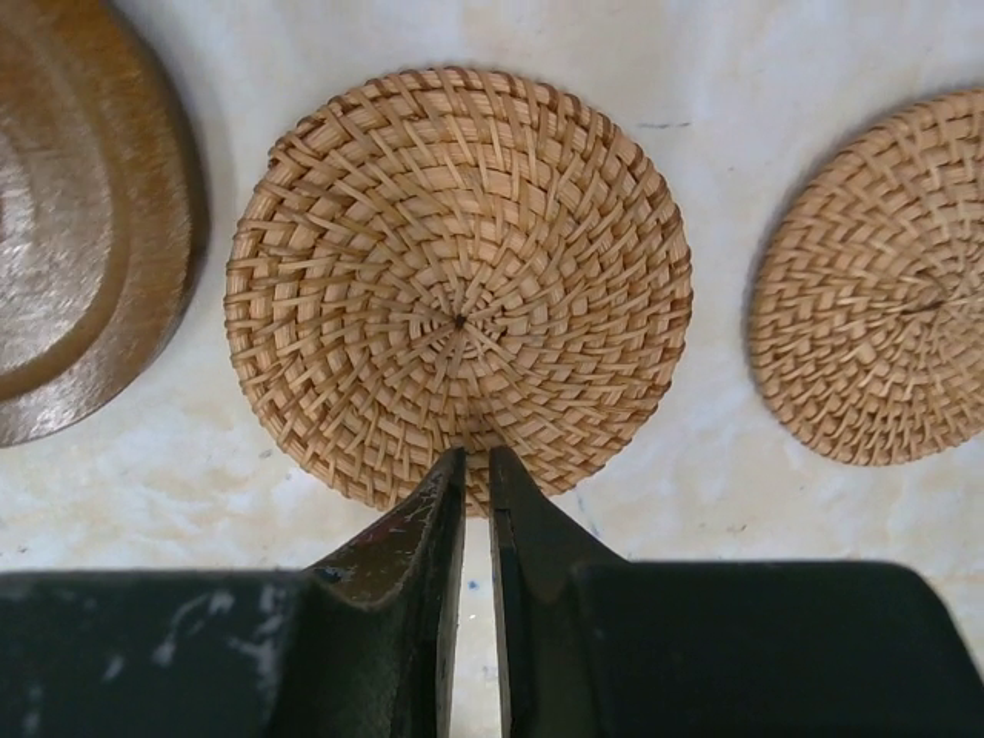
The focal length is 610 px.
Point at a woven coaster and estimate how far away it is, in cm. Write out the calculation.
Pixel: (866, 329)
Opposite edges: (867, 134), (867, 463)
Size in pixels = 463 - 134 = 329 px
True size ~ 8.9 cm
Distance = focal length * true size / size in pixels = 610 * 8.9 / 329 = 16.5 cm
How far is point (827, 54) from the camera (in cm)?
13.3
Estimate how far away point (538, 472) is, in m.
0.15
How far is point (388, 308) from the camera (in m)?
0.14
